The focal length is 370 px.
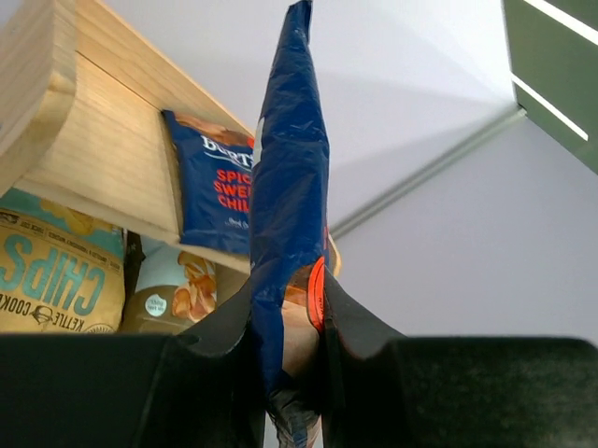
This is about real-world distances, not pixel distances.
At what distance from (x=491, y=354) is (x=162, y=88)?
1.422 feet

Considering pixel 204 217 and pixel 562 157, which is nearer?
pixel 204 217

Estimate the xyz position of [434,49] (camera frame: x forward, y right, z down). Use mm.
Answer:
(665, 246, -327)

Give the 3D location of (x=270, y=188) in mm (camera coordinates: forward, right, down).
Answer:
(116, -9, -12)

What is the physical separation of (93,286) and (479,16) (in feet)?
2.442

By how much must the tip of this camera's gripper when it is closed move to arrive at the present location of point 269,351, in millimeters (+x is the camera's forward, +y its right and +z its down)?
(-57, -6, 12)

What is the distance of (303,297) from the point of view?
9.5 centimetres

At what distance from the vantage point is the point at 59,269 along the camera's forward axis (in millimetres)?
365

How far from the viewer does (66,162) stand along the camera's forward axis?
25.2cm

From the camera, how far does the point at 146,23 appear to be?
1.547 ft

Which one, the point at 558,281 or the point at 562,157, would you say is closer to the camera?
the point at 558,281

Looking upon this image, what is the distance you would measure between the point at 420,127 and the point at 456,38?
0.199 meters

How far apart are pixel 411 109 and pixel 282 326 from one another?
765mm

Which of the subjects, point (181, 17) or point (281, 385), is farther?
point (181, 17)

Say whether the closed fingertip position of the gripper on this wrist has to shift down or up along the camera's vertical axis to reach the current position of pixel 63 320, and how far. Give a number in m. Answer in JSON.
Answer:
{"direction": "down", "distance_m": 0.076}

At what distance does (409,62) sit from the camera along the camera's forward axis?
0.669m

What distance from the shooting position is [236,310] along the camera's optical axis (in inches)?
3.73

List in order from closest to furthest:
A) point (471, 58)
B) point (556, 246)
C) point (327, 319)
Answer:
point (327, 319) < point (471, 58) < point (556, 246)

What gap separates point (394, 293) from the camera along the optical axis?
871 millimetres

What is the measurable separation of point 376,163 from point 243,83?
39.7 centimetres

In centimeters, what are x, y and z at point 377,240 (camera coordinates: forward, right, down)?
(94.7, 20.1, 3.4)

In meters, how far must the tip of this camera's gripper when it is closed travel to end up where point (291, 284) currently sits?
0.054

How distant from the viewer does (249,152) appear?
1.488ft

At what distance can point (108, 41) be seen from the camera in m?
0.339

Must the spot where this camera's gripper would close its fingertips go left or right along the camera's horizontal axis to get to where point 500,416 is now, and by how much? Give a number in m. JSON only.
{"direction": "right", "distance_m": 0.018}

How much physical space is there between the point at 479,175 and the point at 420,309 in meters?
0.360

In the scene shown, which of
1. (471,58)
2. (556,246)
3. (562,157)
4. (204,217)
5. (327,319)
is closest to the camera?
(327,319)
